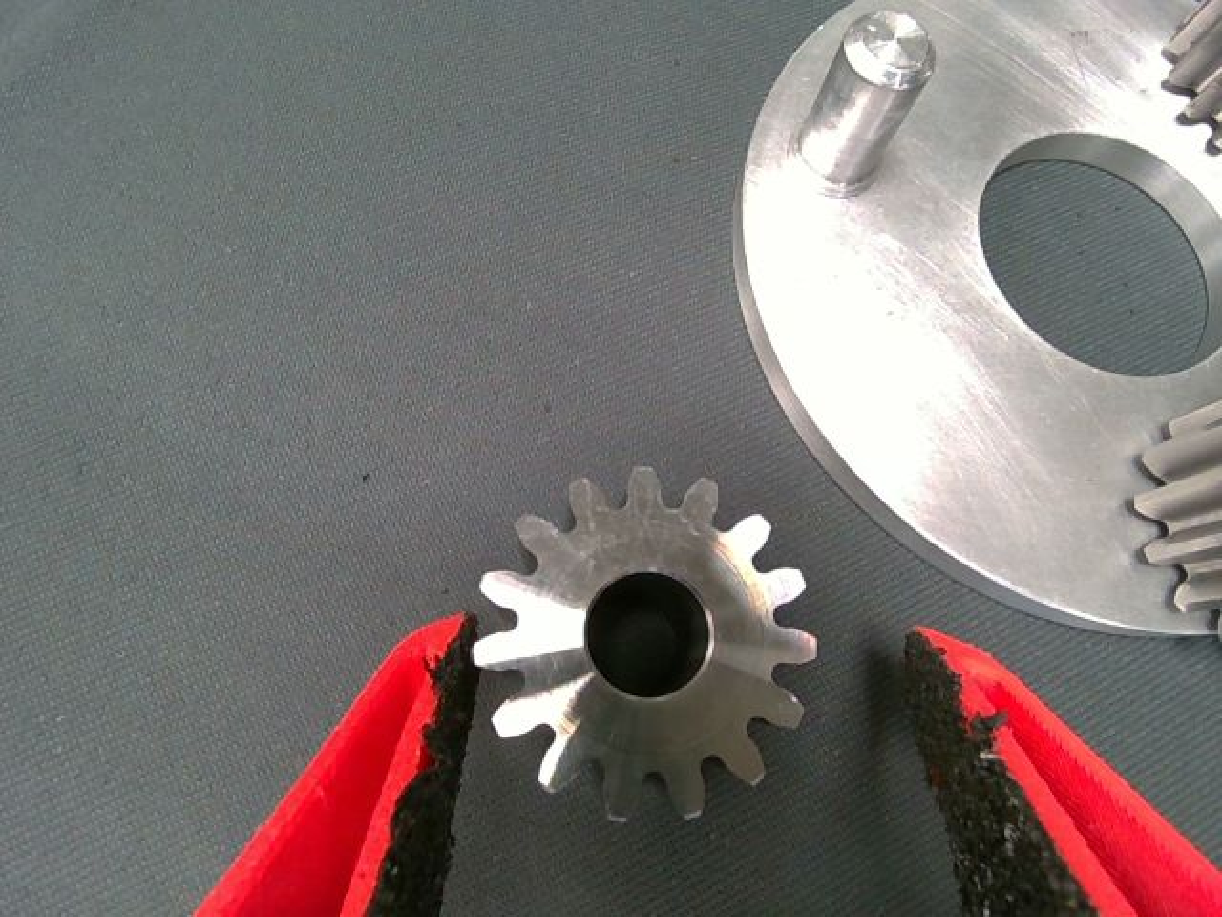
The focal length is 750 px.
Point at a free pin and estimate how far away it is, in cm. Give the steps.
Location: (863, 96)
Opposite edges: (826, 79), (900, 123)
Span in pixels = √((900 - 826)² + (123 - 79)²) = 86 px
Actual span ≈ 1.4 cm
Depth = focal length · actual span / span in pixels = 750 · 1.4 / 86 = 12.2 cm
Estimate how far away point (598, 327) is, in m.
0.127
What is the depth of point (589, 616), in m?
0.088
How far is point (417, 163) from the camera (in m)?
0.134
